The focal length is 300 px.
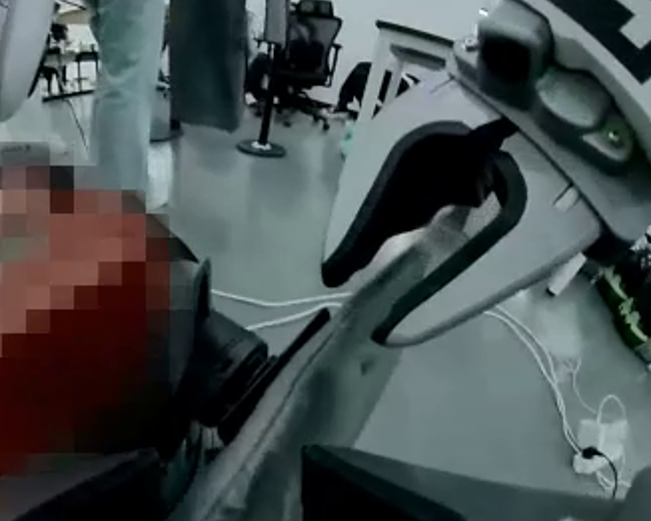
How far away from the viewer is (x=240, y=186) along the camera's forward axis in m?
1.26

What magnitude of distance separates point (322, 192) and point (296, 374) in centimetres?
135.1

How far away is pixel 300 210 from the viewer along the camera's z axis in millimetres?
1200

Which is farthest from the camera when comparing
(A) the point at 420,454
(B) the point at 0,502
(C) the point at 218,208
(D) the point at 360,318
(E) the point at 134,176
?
(C) the point at 218,208

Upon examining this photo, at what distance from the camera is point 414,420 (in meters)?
0.60

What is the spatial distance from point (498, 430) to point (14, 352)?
0.86 metres

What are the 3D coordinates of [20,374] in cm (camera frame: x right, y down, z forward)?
(-10.6, 3.9, 6.6)

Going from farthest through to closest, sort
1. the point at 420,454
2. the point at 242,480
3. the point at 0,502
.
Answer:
the point at 420,454, the point at 242,480, the point at 0,502

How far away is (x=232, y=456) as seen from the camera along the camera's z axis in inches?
3.56

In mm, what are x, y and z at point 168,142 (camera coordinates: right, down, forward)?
(-892, -744, 1613)

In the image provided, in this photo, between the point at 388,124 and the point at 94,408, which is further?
the point at 388,124

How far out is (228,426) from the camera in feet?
0.41

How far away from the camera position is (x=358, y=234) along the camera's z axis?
14.0 cm

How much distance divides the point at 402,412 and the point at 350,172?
23.77 inches

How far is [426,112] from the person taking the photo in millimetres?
136

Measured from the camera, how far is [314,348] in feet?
0.41

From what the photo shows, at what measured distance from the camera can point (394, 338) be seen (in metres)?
0.13

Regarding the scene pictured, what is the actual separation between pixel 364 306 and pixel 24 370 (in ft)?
0.47

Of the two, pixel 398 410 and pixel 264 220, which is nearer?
pixel 398 410

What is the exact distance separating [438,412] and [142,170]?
1.06m

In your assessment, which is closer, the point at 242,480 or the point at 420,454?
the point at 242,480

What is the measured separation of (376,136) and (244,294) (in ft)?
2.10

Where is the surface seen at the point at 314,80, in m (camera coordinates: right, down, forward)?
(-0.028, -1.610, 2.611)
